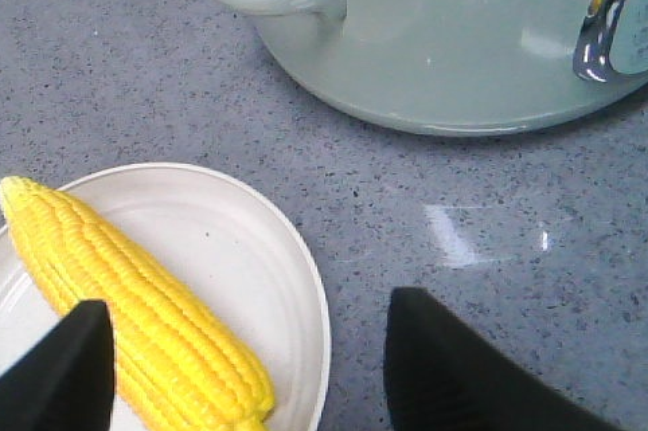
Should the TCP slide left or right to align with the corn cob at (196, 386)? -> Left.
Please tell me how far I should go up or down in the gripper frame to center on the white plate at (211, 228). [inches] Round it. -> Down: 3 inches.
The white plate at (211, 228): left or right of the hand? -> Left.
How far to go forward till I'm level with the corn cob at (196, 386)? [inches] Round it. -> 4 inches.
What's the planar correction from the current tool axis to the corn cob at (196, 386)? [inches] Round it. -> Left: 1 inch, then down: 4 inches.
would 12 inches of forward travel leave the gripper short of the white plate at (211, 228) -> No.
